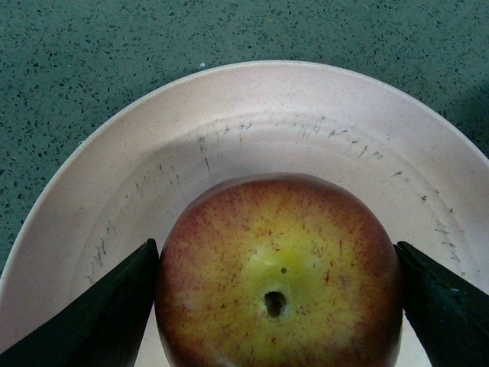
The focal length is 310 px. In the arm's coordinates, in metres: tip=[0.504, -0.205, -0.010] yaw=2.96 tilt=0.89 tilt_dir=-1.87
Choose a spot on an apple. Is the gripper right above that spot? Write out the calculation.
Apple: at (280, 274)
Going straight down, the gripper lands at: (270, 252)
Error right in the image ≈ -0.005 m, after correcting for the viewing angle (in raw pixels, the point is right of the landing spot)
Error up in the image ≈ -0.010 m
Image right, in the arm's axes = (cos(yaw), sin(yaw)) = (cos(2.96), sin(2.96)) = (-0.984, 0.181)
Image up, in the arm's axes = (-sin(yaw), cos(yaw)) = (-0.181, -0.984)
Move = error right × image right + error up × image up = -0.005 × (-0.984, 0.181) + (-0.010) × (-0.181, -0.984) = (0.007, 0.009) m
Goal = tip + move = (0.504, -0.205) + (0.007, 0.009) = (0.511, -0.196) m
Distance to move = √(0.007² + 0.009²) = 0.011 m
Lined up (within 0.02 m)? 0.011 < 0.02, so yes
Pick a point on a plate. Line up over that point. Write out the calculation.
Plate: at (223, 122)
Going straight down, the gripper lands at: (270, 252)
Error right in the image ≈ -0.015 m
Error up in the image ≈ 0.066 m
Image right, in the arm's axes = (cos(yaw), sin(yaw)) = (cos(2.96), sin(2.96)) = (-0.984, 0.181)
Image up, in the arm's axes = (-sin(yaw), cos(yaw)) = (-0.181, -0.984)
Move = error right × image right + error up × image up = -0.015 × (-0.984, 0.181) + 0.066 × (-0.181, -0.984) = (0.003, -0.068) m
Goal = tip + move = (0.504, -0.205) + (0.003, -0.068) = (0.507, -0.273) m
Distance to move = √(0.003² + (-0.068)²) = 0.068 m
Lined up already (within 0.02 m)? 0.068 ≥ 0.02, so no
